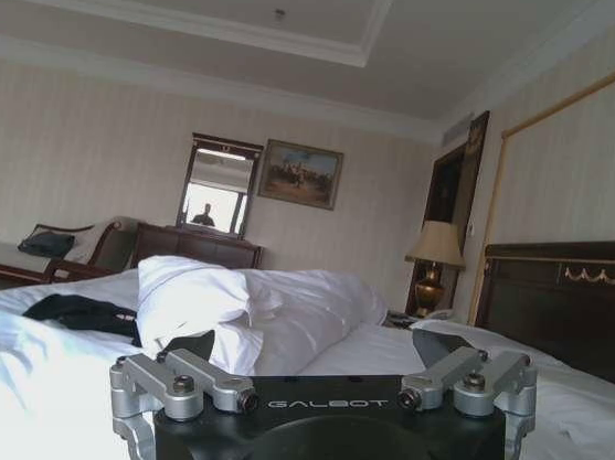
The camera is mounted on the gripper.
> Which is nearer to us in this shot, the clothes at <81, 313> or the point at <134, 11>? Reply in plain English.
That's the clothes at <81, 313>.
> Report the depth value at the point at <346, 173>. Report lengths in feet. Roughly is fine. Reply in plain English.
The point at <346, 173> sits about 15 feet away.
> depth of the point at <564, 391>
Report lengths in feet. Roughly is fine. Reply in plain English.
4 feet, roughly.
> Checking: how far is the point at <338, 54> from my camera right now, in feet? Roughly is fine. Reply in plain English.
That's 12 feet.
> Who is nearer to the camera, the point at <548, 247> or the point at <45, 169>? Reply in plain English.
It's the point at <548, 247>.
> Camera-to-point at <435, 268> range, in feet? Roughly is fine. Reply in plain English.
Looks like 11 feet.
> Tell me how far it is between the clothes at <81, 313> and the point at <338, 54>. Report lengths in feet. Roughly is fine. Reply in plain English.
10 feet or so.
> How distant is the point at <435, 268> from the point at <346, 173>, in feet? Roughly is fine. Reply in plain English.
Roughly 5 feet.
